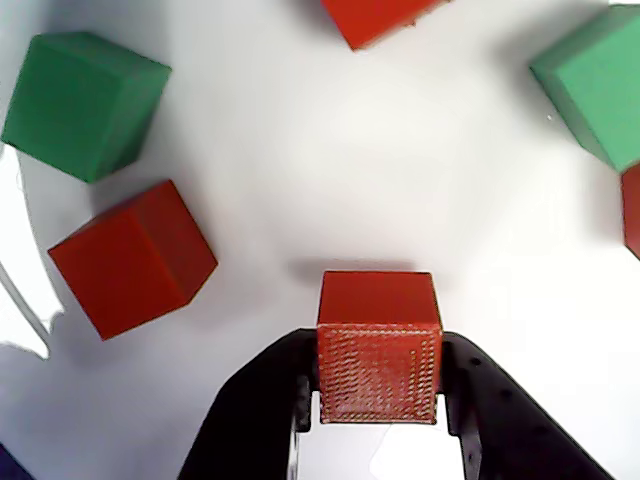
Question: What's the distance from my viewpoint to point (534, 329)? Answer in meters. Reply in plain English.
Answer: Its depth is about 0.118 m.

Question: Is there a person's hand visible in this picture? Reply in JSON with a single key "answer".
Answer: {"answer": "no"}

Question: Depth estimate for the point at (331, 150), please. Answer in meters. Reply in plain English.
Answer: Approximately 0.107 m.

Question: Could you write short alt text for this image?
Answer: Black gripper holding a red block over a white surface with red and green blocks.

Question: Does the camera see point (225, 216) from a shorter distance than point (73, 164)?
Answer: no

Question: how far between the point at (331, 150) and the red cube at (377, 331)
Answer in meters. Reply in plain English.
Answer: 0.037 m or so.

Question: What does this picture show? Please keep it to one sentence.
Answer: A black gripper holds a red cube above a white surface, with other red and green cubes scattered around it.

